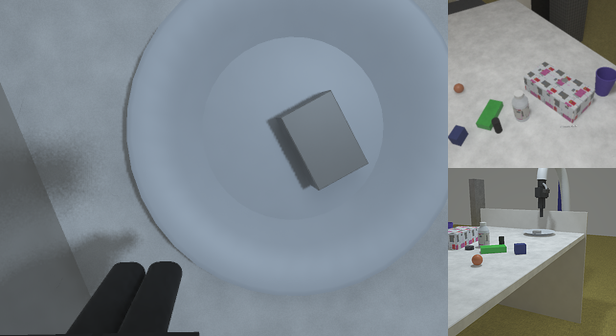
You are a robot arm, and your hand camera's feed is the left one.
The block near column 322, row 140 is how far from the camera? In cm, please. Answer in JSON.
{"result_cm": 23.4}
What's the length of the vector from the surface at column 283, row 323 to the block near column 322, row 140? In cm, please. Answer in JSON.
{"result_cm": 13.0}
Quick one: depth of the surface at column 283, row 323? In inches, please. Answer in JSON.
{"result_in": 10.8}
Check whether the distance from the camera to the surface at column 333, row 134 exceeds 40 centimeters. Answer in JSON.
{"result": false}
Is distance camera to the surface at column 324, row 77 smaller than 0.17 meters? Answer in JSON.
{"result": false}
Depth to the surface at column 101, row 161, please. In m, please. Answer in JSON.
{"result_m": 0.257}
